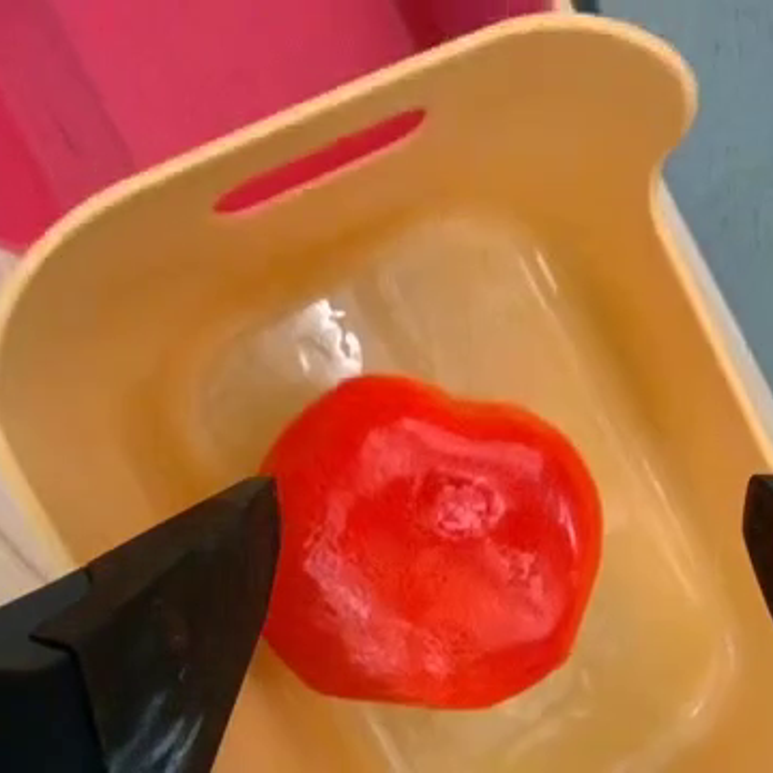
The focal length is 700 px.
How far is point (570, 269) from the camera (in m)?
0.199
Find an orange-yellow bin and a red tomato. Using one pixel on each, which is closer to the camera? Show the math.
Orange-yellow bin: pixel (467, 265), depth: about 20.1 cm
Red tomato: pixel (436, 494), depth: about 14.1 cm
Comparison: 14.1 < 20.1
Closer: red tomato
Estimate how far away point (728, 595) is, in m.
0.208
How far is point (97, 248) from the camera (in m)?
0.116
